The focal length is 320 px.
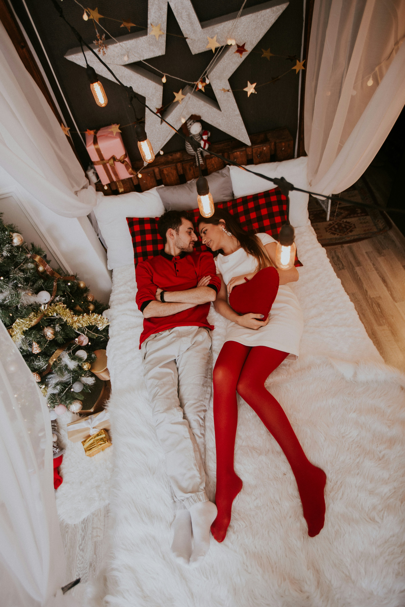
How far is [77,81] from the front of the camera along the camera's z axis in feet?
7.00

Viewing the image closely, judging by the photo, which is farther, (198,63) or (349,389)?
(198,63)

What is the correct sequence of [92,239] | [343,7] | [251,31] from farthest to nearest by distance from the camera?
[92,239] → [251,31] → [343,7]

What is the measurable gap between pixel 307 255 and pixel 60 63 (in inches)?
80.4

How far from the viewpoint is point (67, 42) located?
1.99 meters

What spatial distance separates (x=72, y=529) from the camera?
174 centimetres

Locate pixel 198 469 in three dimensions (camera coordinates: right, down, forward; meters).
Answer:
(-0.02, 0.72, 1.38)

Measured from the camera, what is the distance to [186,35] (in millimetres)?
1966

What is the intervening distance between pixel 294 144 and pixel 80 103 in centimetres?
158

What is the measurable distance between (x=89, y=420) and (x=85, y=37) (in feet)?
7.90

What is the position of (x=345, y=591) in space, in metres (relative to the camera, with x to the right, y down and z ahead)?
(0.47, 0.95, 1.06)

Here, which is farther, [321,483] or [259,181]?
[259,181]

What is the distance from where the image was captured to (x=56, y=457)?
1.99 m

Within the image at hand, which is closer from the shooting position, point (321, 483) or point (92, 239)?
point (321, 483)

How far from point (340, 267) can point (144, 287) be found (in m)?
1.57

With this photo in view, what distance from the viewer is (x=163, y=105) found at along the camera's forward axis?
7.39 feet

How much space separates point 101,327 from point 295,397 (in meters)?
1.26

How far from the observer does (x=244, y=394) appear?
149 centimetres

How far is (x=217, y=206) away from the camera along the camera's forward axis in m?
2.23

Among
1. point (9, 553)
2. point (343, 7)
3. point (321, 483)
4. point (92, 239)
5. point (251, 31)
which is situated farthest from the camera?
point (92, 239)

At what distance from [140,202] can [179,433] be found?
5.24 feet

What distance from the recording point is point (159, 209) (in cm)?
233

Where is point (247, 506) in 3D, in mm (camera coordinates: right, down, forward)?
(180, 816, 1283)
